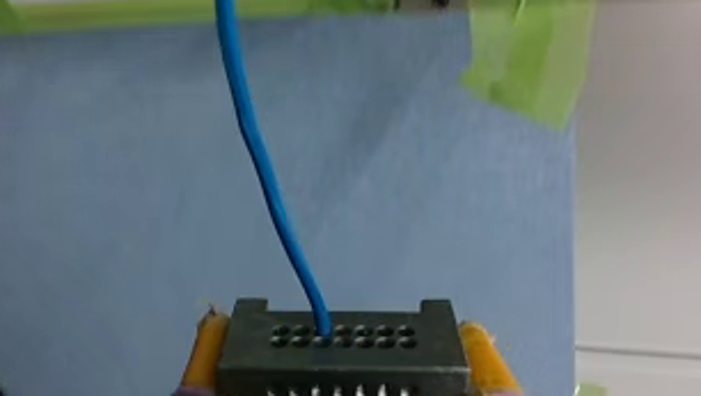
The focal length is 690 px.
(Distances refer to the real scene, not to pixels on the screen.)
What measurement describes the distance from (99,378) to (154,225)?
227mm

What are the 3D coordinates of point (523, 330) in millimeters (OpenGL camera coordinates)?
(179, -138, -713)

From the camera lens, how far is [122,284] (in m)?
0.707

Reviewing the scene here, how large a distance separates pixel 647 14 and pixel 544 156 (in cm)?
14.6

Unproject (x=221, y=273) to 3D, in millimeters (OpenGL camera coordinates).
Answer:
(-132, -77, -696)

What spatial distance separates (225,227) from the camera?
67.1cm

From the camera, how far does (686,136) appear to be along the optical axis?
68.6cm

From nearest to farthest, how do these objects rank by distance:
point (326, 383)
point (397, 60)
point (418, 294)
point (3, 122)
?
point (326, 383)
point (397, 60)
point (3, 122)
point (418, 294)

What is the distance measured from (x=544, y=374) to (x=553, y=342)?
0.045 m

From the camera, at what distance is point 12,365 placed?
769 millimetres

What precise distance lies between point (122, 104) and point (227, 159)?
0.102 metres

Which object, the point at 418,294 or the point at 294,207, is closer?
the point at 294,207

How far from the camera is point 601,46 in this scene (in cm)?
64.3

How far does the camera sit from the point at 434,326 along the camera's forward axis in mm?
122

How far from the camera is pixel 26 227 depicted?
680 mm

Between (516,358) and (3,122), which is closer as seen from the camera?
(3,122)

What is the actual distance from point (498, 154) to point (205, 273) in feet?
1.024

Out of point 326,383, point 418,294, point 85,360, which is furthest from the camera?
point 85,360

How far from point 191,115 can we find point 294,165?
0.333 feet

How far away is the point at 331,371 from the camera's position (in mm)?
109

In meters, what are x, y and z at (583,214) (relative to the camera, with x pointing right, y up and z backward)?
(0.246, -0.017, -0.738)

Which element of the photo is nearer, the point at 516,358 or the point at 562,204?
the point at 562,204

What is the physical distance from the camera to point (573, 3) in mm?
415
